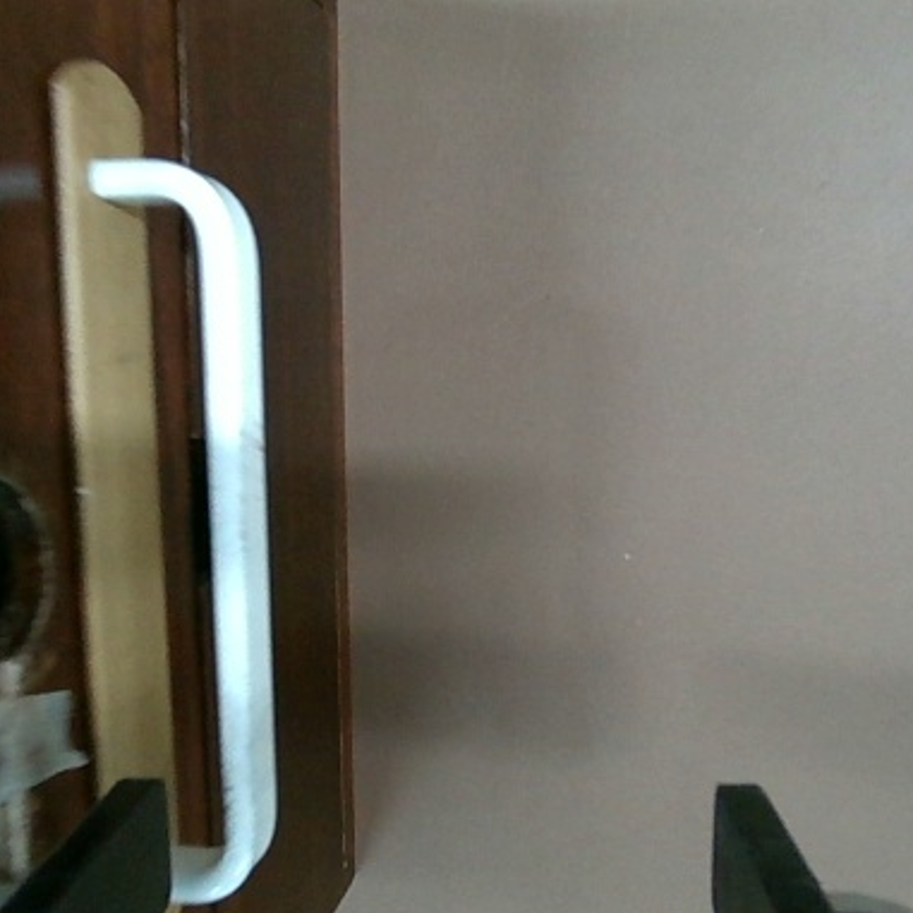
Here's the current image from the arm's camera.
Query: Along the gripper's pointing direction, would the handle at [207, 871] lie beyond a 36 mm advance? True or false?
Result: true
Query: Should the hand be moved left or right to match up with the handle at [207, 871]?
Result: I'm going with left.
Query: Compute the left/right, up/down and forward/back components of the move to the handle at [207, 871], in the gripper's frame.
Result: The gripper should go 58 mm to the left, 33 mm down and 49 mm forward.
